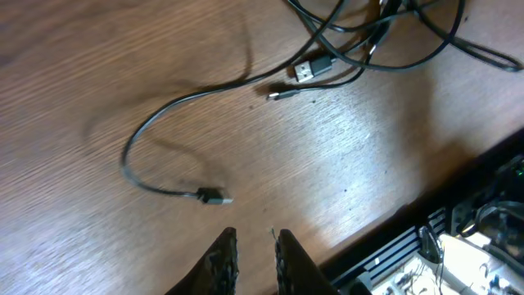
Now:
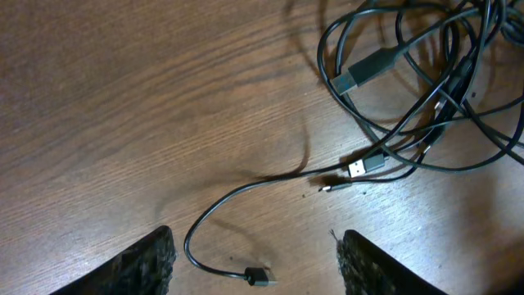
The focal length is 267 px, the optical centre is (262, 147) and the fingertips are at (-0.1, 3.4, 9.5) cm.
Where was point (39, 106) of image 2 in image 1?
out of view
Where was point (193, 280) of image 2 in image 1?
[144, 209]
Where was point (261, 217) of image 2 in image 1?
[208, 134]
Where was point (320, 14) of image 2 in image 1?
out of view
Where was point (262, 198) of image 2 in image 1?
[207, 112]
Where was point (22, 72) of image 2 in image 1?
out of view
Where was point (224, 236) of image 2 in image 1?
[171, 157]
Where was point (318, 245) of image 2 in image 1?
[271, 160]
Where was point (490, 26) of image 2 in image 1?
out of view
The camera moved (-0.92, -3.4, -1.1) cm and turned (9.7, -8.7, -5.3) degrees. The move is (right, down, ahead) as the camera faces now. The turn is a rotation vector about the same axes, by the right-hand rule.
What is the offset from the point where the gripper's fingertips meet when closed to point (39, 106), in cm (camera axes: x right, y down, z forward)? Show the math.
Same point in image 1: out of view, so can't triangulate
Estimated depth: about 15.8 cm
Right of the camera: about -13.4 cm
Down from the camera: about -2.5 cm
From the fingertips = (right, down, depth) - fingertips = (-13.4, -2.5, 15.8) - (-0.1, 3.4, 9.5) = (-13.3, -5.9, 6.3) cm
Between the fingers? no
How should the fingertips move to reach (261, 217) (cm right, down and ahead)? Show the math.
Same point in image 1: (208, 134)
Lens distortion: small
Corrected for the turn = (208, 134) rotated by (-9.7, 8.7, 5.3) degrees = (248, 176)
Parallax in y = 176 - 217 = -41 px
Pixels from centre = 176 - 147 = 29 px
Depth = (focal length * move down - pixels from centre * move ahead) / parallax = (267 * (-3.4) - 29 * (-1.1)) / (-41) = (-907.8 - (-31.9)) / (-41) = -875.9 / (-41) = 21.4 cm
Right of the camera = (x - centre x) * depth / focal length = (261 - 262) * 21.4 / 267 = -0.1 cm
Down from the camera = (y - centre y) * depth / focal length = (217 - 147) * 21.4 / 267 = 5.6 cm
From the fingertips = (right, down, depth) - fingertips = (-0.1, 5.6, 21.4) - (-0.1, 3.4, 9.5) = (0.0, 2.2, 11.9) cm
Between the fingers? no
